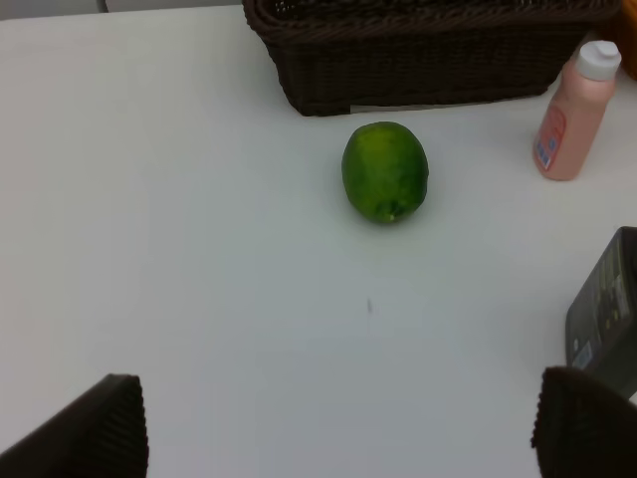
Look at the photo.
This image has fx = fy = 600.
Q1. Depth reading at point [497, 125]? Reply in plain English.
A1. Its depth is about 0.518 m.

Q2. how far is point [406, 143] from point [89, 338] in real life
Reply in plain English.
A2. Approximately 0.251 m.

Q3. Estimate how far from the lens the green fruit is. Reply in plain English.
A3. It's about 0.419 m away.

